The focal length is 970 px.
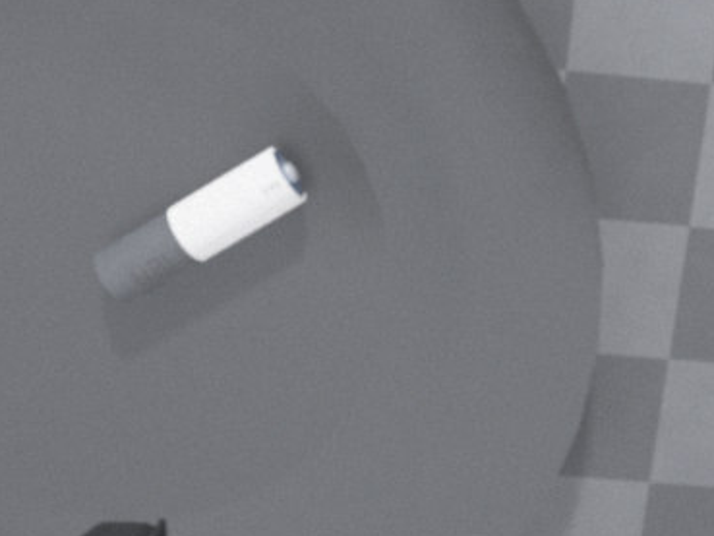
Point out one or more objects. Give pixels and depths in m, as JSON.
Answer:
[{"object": "plate", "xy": [72, 93], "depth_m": 0.237}, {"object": "battery", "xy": [198, 227], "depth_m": 0.228}]

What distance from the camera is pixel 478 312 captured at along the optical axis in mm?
234

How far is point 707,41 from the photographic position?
0.224 m

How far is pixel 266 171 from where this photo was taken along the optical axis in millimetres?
224

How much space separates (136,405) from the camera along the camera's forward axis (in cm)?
25.7

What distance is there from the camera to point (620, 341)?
0.807 feet

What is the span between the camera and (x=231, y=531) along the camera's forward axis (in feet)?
0.859
